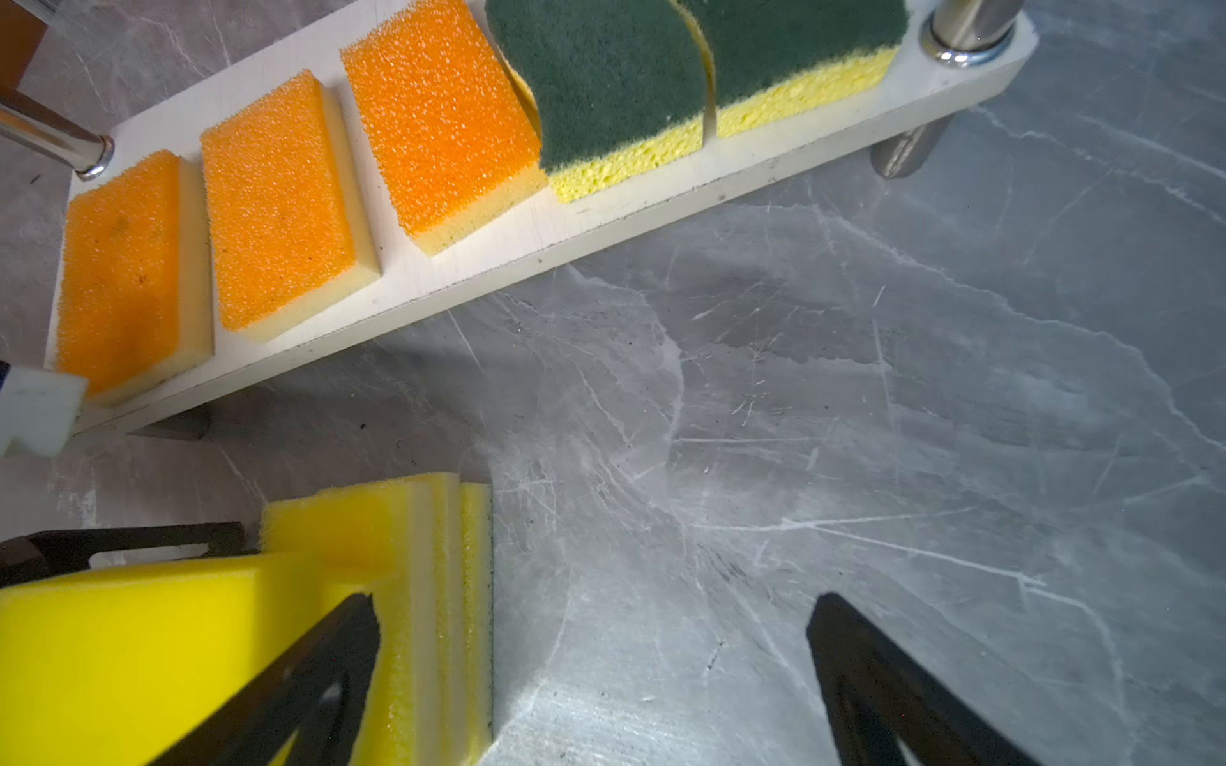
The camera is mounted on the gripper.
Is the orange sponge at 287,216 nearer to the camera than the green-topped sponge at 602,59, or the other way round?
The green-topped sponge is closer to the camera.

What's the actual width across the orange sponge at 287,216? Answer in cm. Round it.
It's about 7 centimeters across.

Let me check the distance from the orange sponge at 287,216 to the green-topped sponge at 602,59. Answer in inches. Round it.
Around 6 inches, point to point.

